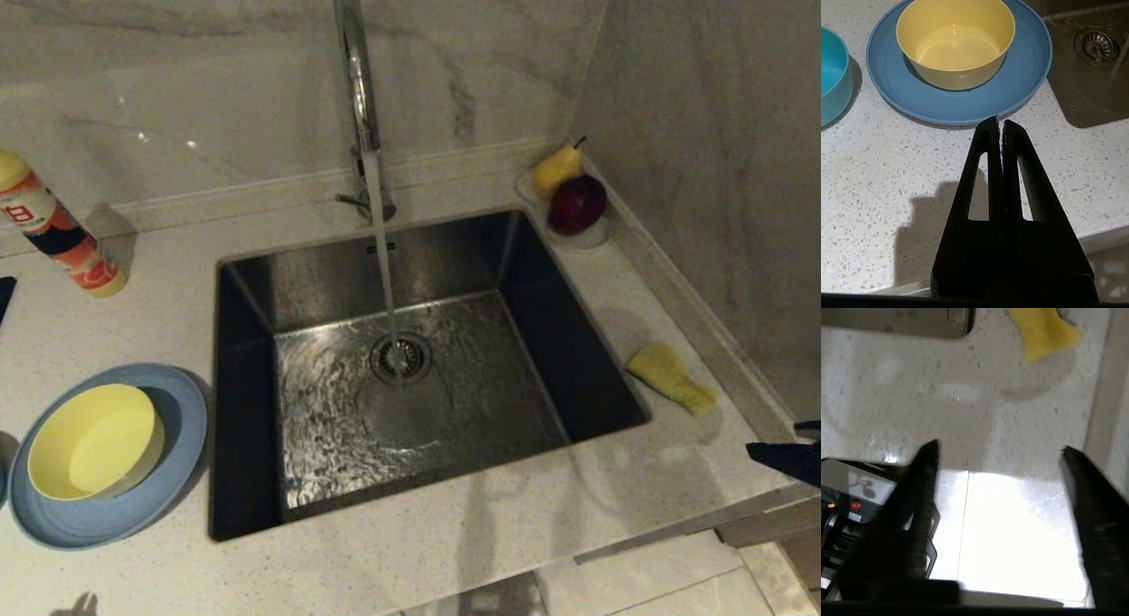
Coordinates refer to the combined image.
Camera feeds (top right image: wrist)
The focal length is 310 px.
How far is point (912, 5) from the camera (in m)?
0.347
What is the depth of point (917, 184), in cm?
29.9
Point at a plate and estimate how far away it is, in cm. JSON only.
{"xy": [1028, 72], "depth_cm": 34.5}
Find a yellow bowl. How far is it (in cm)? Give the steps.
Location: (954, 34)
Endpoints: (914, 67), (1003, 2)
Size in the image = sqrt((1003 - 914)**2 + (67 - 2)**2) = 110 px
Real size ~ 12.4 cm
Distance from the camera = focal length * real size / size in the image = 310 * 12.4 / 110 = 34.9 cm
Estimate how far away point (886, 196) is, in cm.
29.2
